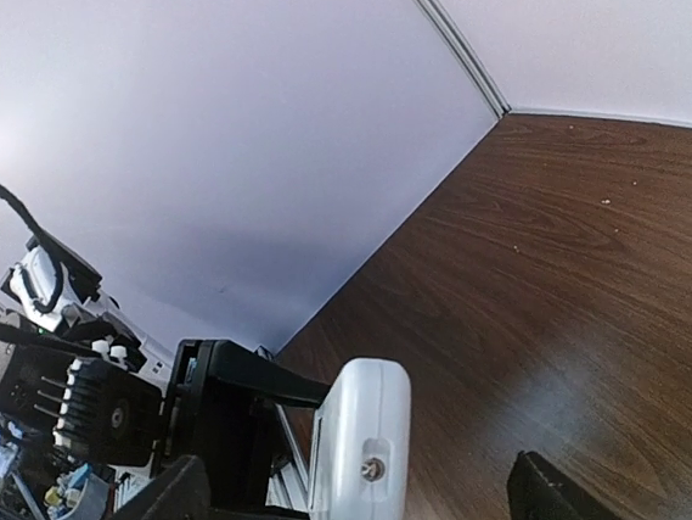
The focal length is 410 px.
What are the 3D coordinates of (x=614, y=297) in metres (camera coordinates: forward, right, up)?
(0.373, 0.285, -0.040)

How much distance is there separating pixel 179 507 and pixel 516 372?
405mm

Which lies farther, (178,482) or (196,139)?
(196,139)

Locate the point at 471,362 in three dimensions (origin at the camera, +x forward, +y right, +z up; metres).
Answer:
(0.459, 0.146, -0.120)

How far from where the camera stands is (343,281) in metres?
0.830

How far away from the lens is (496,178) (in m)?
0.664

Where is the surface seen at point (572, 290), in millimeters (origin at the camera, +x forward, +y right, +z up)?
(421, 257, -34)

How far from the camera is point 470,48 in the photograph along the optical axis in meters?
0.751

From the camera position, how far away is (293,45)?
0.665m

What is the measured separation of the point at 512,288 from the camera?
19.24 inches

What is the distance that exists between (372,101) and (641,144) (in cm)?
48.3

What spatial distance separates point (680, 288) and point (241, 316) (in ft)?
2.334

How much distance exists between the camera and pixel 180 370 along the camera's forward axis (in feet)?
0.631

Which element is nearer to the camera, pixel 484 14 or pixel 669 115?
pixel 669 115

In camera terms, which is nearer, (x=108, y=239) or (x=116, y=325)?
(x=116, y=325)

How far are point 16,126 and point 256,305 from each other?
0.567 meters

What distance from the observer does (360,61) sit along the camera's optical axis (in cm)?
71.6

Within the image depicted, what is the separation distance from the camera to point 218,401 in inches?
7.33

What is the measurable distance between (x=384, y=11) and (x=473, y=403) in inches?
27.61

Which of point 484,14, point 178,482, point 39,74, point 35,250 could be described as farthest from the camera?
point 484,14

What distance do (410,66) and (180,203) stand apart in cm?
50.9

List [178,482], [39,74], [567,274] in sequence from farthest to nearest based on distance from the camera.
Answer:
[39,74] > [567,274] > [178,482]

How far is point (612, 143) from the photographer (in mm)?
515
